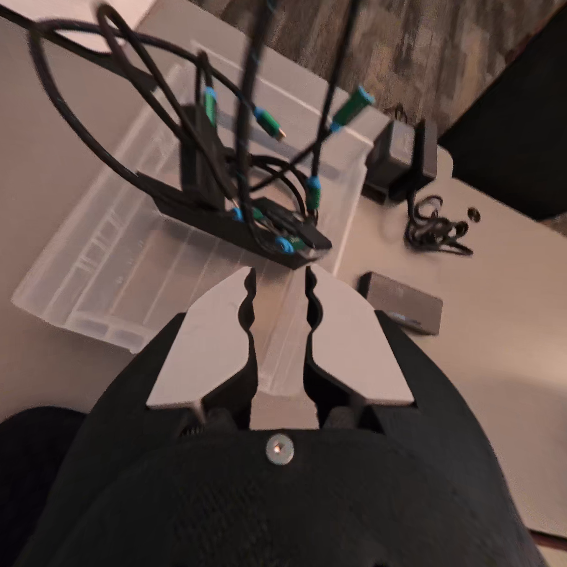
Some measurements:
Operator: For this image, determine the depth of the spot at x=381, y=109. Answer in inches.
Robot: 56.5 inches
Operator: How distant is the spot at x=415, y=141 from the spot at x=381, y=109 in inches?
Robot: 55.9 inches
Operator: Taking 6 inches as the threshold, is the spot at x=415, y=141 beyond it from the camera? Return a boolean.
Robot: True
